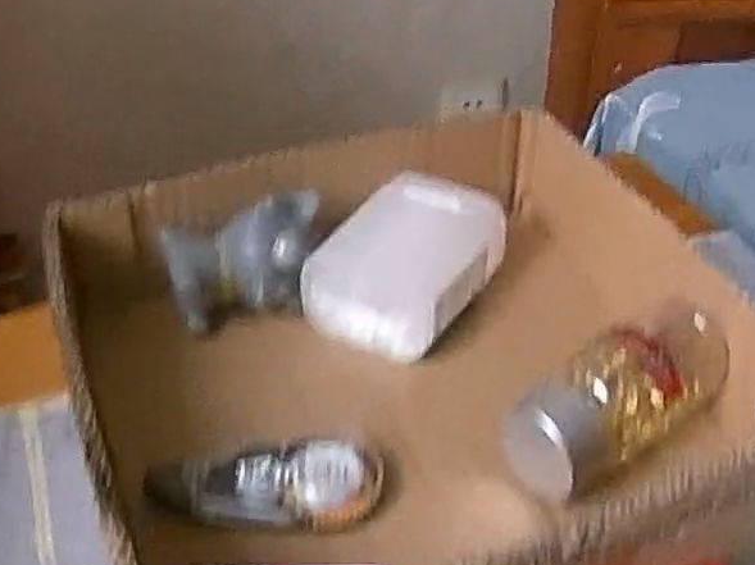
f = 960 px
i need the depth for the cardboard box located at <596, 256>
Answer in cm. Leave out the unit.
44.6

What width must the gripper clear to close on the white case located at <390, 281>? Answer in cm. Leave out the unit.
6.5

